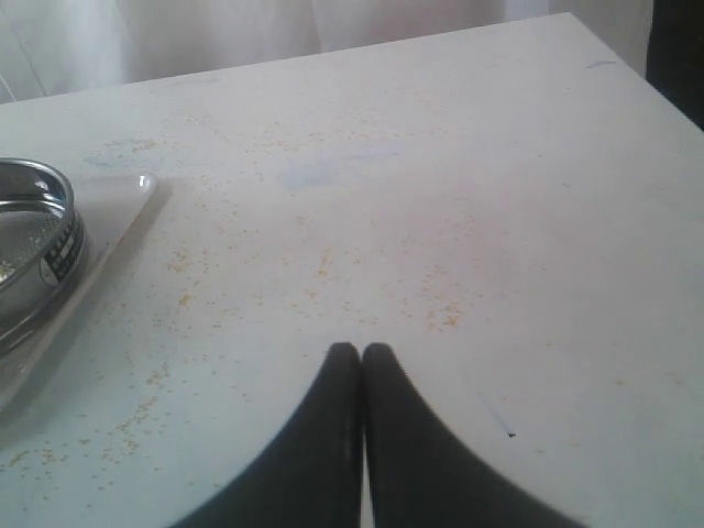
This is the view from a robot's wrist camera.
Straight-line range from the fingertips to the white tray at pixel (108, 202): 0.413 m.
Along where the gripper points, the separation between its tips and the sieve at pixel (33, 290) is 0.192 m.
Seen from the wrist camera, the sieve at pixel (33, 290) is offset from the fingertips by 0.185 m to the left.
